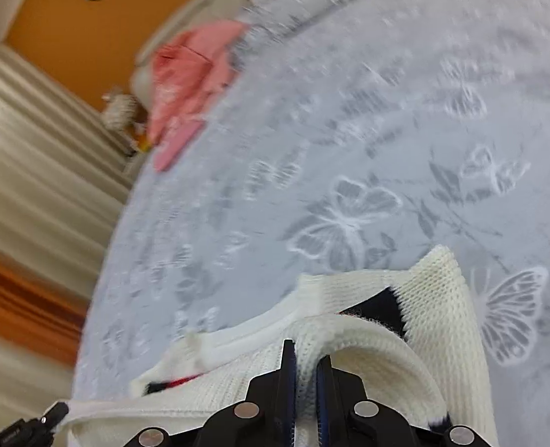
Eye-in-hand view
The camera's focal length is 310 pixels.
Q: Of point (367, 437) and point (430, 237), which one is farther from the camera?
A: point (430, 237)
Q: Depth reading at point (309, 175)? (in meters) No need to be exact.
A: 0.43 meters
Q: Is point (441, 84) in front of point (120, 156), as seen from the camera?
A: yes
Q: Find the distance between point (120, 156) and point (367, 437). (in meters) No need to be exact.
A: 2.58 meters
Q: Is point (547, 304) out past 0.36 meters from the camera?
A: no
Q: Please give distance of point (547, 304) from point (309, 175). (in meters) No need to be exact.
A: 0.34 meters
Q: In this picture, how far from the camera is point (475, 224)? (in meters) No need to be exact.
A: 0.23 meters
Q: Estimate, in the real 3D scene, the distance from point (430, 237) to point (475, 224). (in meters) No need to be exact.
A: 0.04 meters
